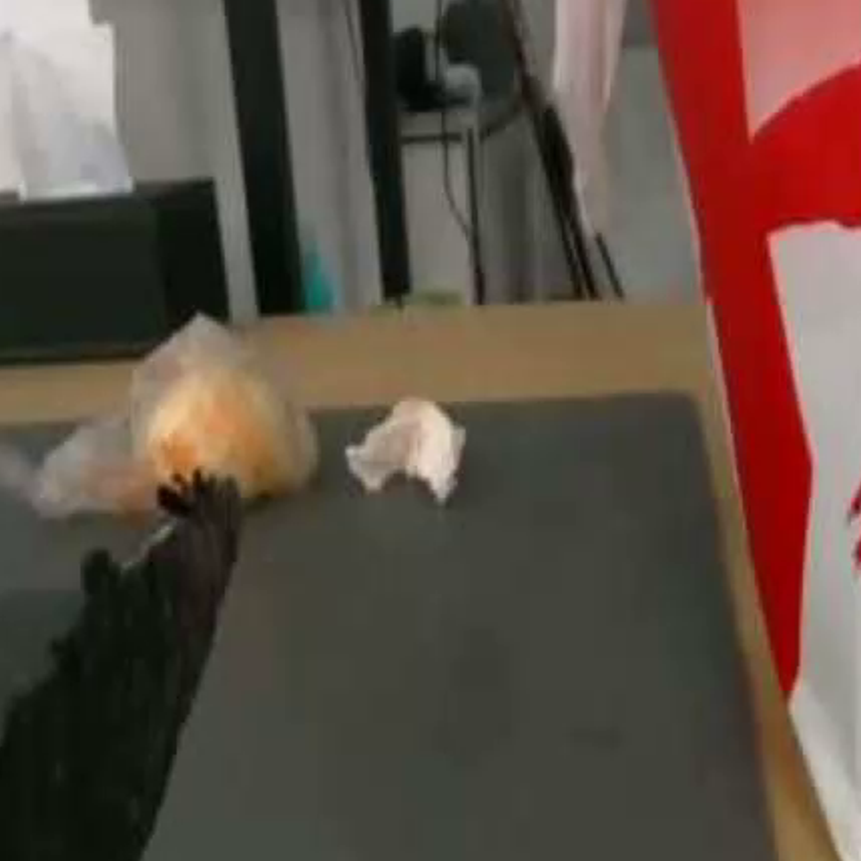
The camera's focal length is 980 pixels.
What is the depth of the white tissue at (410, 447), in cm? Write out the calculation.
True size: about 5.2 cm
Edges: (362, 440), (459, 455)
Apparent size = sqrt((459 - 362)^2 + (455 - 440)^2) = 98 px
Depth = focal length * true size / apparent size = 980 * 5.2 / 98 = 52.0 cm
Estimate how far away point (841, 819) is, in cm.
26.9
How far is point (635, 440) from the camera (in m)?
0.551
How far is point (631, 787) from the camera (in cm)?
31.6
